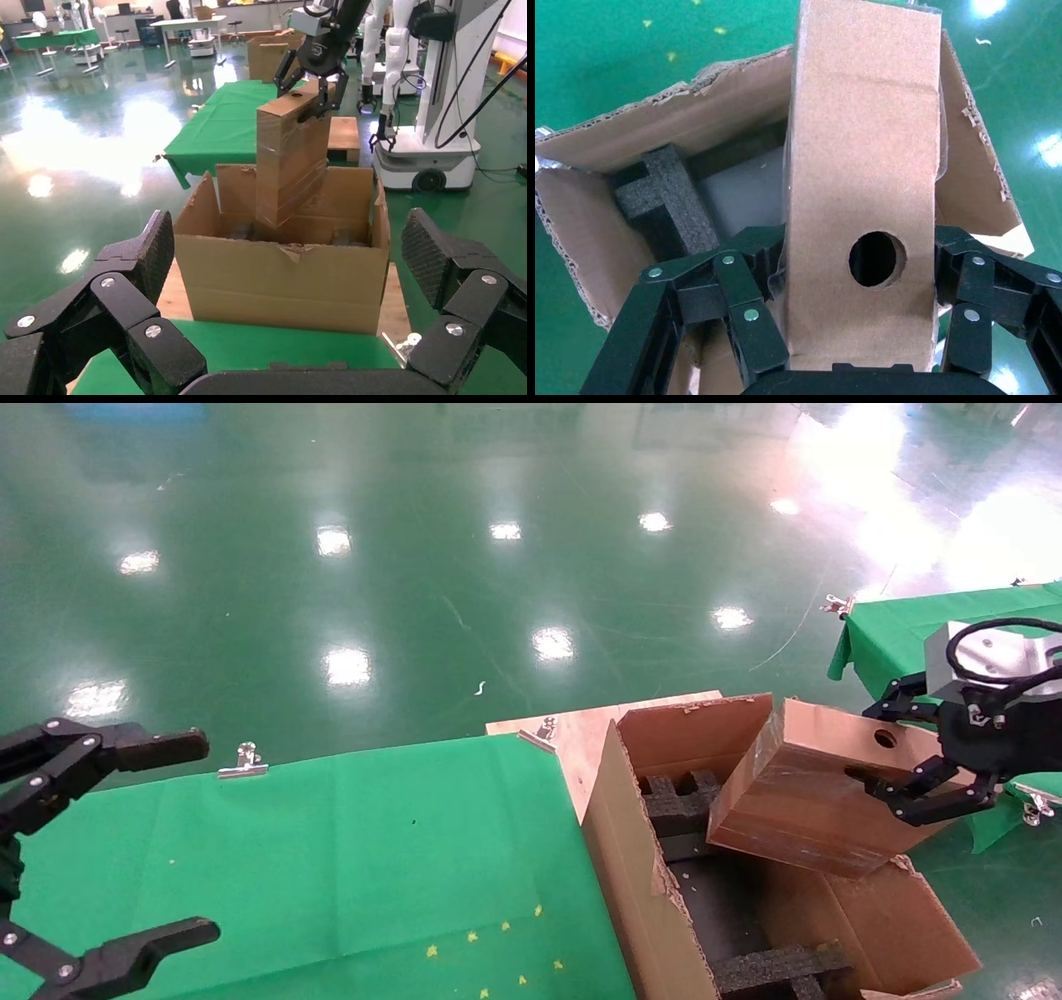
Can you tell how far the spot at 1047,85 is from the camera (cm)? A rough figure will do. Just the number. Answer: 56
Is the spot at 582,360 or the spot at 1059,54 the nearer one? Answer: spot at 582,360
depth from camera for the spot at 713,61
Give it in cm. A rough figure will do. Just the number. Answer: 50
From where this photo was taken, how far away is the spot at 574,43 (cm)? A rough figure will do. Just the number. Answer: 49
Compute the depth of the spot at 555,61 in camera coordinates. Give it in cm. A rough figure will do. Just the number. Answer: 49
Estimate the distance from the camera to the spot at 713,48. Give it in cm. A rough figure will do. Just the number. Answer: 50
